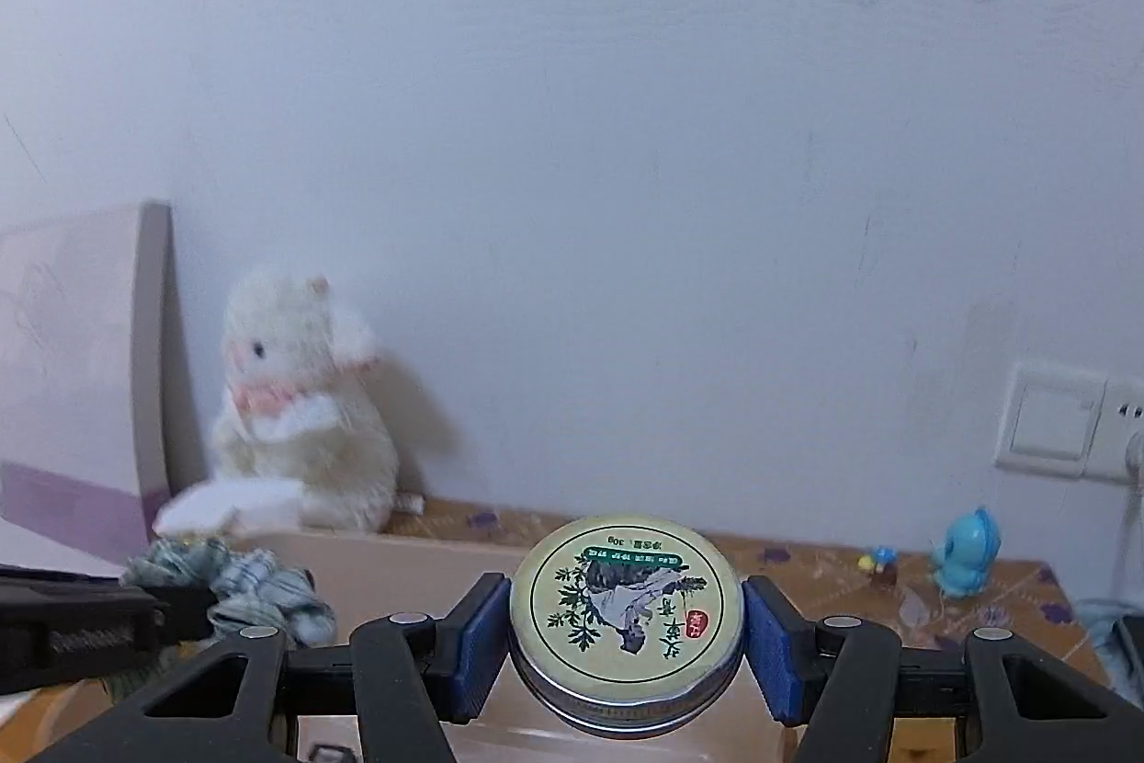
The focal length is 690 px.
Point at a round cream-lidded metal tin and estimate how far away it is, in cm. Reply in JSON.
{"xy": [624, 608], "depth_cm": 12.3}
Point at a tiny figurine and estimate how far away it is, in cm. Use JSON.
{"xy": [971, 545], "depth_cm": 48.1}
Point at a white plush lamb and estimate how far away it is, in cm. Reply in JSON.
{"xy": [302, 416], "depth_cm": 47.8}
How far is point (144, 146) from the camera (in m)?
0.54
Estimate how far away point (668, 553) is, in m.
0.13
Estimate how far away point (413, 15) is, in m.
0.47
